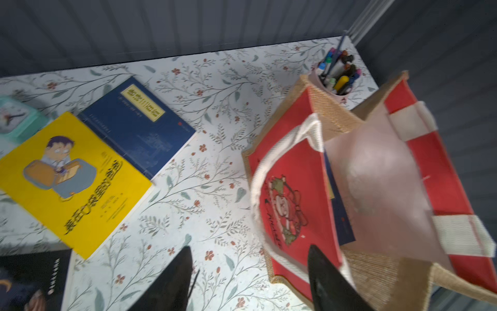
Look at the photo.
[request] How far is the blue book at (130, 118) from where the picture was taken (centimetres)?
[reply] 35.9 centimetres
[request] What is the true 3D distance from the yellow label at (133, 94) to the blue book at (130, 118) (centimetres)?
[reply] 5.4 centimetres
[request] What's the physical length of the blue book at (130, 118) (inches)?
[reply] 7.4 inches
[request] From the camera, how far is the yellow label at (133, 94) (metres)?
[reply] 0.375 metres
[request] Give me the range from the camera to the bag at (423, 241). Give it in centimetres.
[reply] 20.9 centimetres
